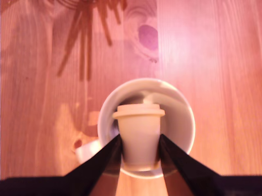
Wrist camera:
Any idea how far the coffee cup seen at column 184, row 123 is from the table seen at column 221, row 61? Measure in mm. Approx. 132 mm.
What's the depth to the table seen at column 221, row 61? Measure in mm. Approx. 249 mm.
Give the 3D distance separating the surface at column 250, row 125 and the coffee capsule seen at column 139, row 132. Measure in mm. Approx. 194 mm.
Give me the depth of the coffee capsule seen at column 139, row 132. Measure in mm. Approx. 111 mm.
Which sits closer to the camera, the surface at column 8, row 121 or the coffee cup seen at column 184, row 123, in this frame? The coffee cup seen at column 184, row 123.
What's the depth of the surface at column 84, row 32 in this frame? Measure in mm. Approx. 248 mm.
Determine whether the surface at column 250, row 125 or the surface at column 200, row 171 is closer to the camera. The surface at column 200, row 171.
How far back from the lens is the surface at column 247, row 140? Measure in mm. Approx. 234 mm.
